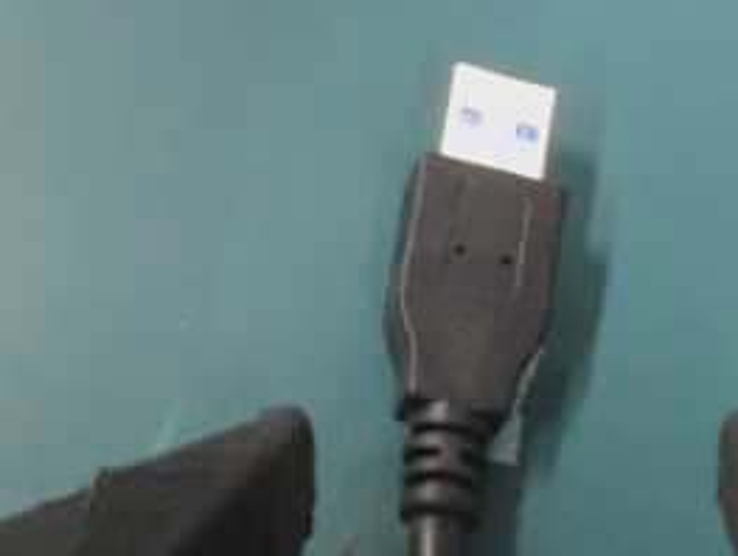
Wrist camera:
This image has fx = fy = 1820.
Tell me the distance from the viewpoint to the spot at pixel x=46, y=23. 21 cm
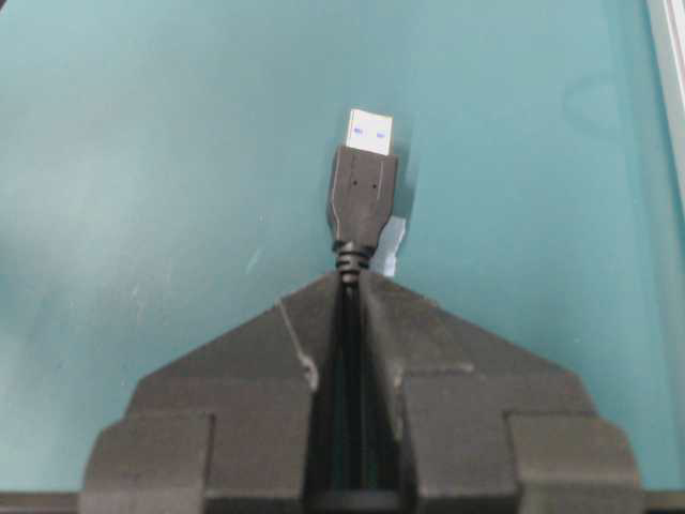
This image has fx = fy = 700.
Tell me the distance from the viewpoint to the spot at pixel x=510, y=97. 18 cm
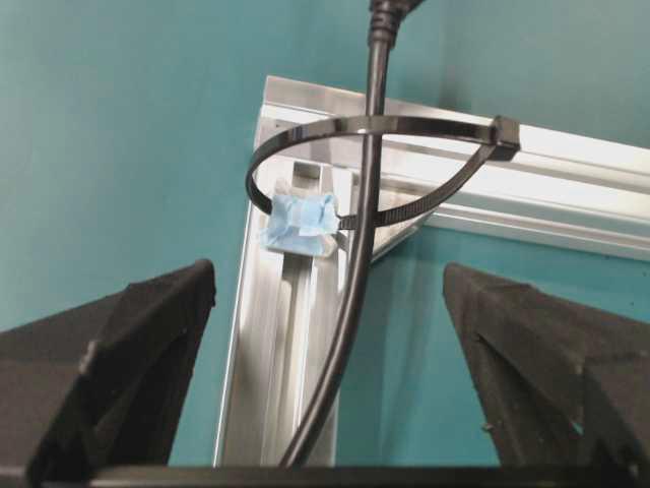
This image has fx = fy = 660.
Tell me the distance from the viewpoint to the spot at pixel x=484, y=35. 26 cm
